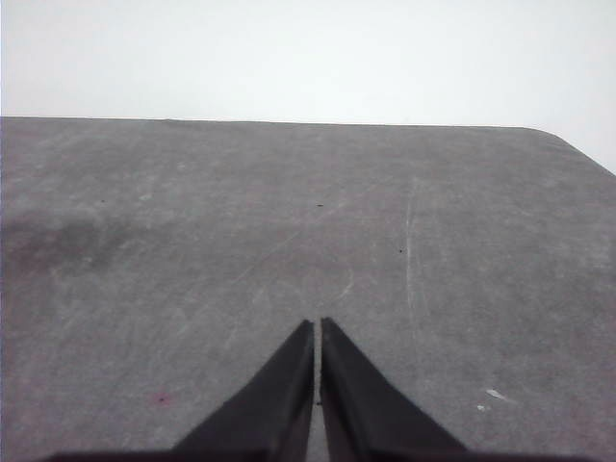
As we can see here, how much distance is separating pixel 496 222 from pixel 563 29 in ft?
1.255

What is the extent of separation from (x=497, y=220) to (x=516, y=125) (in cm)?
33.5

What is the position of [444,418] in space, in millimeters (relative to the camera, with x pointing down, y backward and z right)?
(105, -244, 71)

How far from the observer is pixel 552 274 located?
0.364 meters

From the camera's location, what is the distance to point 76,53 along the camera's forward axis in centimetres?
65.6

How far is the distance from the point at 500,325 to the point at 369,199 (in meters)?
0.207

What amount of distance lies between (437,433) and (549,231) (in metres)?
0.411

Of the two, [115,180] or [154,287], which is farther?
[115,180]

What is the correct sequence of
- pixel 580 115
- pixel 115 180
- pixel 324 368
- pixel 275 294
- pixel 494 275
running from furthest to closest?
1. pixel 580 115
2. pixel 115 180
3. pixel 494 275
4. pixel 275 294
5. pixel 324 368

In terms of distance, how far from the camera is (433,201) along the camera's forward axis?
1.564 feet

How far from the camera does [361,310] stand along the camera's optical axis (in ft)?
1.050

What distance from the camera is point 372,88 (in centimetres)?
67.7

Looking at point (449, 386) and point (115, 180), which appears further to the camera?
point (115, 180)

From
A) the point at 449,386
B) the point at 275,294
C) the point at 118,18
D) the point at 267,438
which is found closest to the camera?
the point at 267,438

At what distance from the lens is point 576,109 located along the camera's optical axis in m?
0.685

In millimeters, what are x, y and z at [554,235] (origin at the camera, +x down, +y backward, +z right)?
(5, -420, 229)

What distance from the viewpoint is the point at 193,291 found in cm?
33.3

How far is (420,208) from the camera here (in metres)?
0.462

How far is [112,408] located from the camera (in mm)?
243

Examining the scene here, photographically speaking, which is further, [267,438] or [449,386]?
[449,386]

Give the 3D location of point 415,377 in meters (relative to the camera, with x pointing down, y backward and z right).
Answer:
(0.091, -0.268, 0.061)

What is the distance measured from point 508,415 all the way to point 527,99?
575 mm

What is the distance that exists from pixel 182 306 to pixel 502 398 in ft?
0.722
